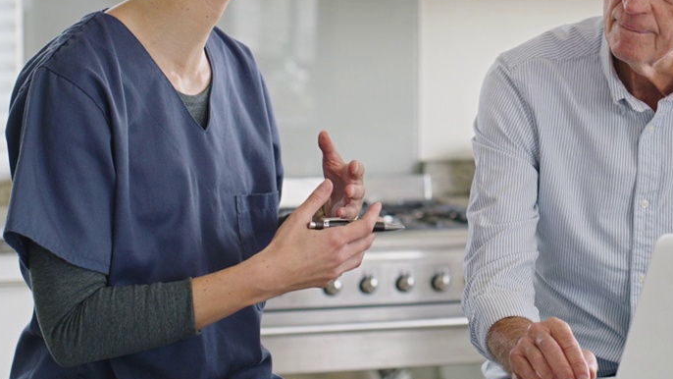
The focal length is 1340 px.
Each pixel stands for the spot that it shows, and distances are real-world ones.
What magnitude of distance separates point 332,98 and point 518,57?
1.64 metres

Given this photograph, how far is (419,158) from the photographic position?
3.62 metres

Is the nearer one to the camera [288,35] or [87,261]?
[87,261]

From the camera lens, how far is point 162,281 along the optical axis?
5.79 ft

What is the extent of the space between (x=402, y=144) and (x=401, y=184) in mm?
112

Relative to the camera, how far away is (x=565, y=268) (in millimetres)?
1934

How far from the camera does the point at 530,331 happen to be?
5.20ft

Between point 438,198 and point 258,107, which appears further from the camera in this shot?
point 438,198

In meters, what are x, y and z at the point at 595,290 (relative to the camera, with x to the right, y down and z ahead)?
(0.37, 0.15, 1.92)

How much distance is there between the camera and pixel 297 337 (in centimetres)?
302

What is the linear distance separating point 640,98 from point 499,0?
1.69 metres

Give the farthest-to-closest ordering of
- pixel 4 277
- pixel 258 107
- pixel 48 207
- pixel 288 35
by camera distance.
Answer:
pixel 288 35
pixel 4 277
pixel 258 107
pixel 48 207

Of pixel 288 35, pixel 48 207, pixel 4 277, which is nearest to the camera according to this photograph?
pixel 48 207

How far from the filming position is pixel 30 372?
1788 mm

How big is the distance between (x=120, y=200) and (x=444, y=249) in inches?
57.4

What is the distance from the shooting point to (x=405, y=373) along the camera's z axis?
3.43 metres

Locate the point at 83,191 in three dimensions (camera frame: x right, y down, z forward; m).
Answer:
(-0.31, 0.00, 1.66)

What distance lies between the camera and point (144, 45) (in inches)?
70.9

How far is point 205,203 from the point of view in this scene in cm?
181

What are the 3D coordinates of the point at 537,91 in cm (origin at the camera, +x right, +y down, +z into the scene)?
(29, -14, 194)

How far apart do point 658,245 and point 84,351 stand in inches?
28.7

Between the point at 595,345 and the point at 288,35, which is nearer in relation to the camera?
the point at 595,345

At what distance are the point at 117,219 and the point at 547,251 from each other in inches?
25.2
